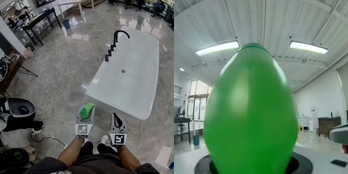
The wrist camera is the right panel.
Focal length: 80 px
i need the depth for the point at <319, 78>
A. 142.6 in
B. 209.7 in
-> A
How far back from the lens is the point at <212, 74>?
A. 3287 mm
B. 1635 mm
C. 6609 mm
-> A
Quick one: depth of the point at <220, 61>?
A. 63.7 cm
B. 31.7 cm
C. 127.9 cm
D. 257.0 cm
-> D
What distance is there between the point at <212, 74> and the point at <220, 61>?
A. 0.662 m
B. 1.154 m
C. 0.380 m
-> B
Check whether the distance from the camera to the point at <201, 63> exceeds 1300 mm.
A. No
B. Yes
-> B
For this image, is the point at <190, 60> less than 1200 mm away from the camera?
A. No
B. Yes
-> A
